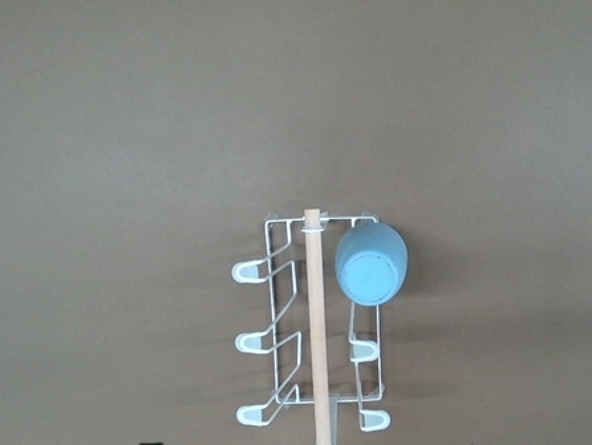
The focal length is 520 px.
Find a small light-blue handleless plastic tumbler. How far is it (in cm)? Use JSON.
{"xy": [369, 250], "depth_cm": 46.8}
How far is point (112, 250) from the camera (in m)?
0.62
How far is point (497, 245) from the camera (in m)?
0.63
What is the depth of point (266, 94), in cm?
59.8
